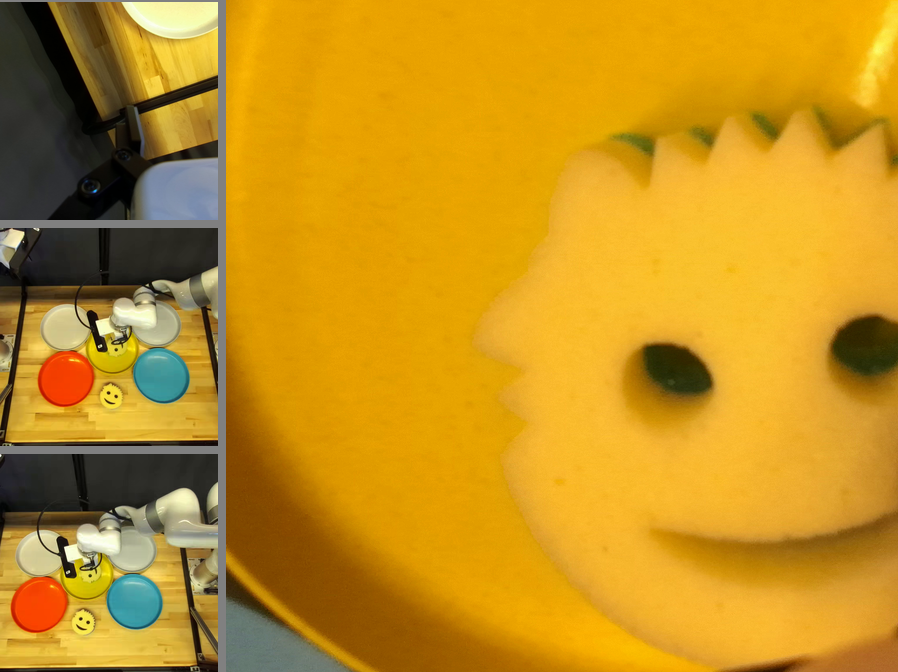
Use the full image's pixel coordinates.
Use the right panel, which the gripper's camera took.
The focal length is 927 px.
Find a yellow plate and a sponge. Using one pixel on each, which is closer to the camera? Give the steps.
Yellow plate: pixel (324, 292), depth: about 19.3 cm
Sponge: pixel (743, 430), depth: about 15.9 cm
Depths: 15.9 < 19.3
Answer: sponge
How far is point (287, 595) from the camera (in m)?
0.20
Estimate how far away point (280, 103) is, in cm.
17.6
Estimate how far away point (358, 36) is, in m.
0.17
